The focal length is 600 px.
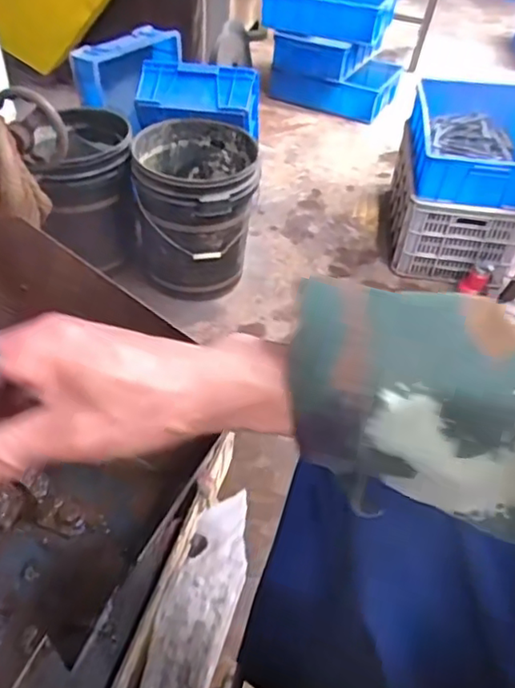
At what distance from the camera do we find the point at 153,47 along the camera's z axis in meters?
2.14

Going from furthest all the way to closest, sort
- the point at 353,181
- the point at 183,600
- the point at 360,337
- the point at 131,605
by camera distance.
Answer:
1. the point at 353,181
2. the point at 183,600
3. the point at 131,605
4. the point at 360,337

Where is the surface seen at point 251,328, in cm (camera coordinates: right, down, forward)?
(-2.3, -4.9, 186.9)

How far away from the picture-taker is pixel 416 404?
10.90 inches

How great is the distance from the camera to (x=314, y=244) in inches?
85.65

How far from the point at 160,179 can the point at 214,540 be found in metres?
1.25

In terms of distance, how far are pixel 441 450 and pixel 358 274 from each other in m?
1.86

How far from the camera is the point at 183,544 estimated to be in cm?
49.2

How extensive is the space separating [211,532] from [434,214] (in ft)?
5.15

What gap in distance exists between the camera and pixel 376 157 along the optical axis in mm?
2732

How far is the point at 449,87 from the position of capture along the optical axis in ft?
6.77

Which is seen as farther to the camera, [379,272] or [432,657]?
[379,272]

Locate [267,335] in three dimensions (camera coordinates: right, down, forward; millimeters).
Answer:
(27, -27, 1879)

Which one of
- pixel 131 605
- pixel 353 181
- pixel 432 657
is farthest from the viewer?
pixel 353 181

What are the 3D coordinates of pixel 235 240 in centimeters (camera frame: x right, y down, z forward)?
(-7.1, -31.7, 183.4)

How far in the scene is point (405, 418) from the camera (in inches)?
10.96

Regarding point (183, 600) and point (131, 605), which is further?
point (183, 600)

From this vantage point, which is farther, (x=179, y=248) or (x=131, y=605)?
(x=179, y=248)

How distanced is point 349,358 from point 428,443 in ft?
0.18

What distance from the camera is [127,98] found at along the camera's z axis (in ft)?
6.80

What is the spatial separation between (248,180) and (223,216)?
0.12 m

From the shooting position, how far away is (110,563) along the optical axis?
526 mm

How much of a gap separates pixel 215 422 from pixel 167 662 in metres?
0.30
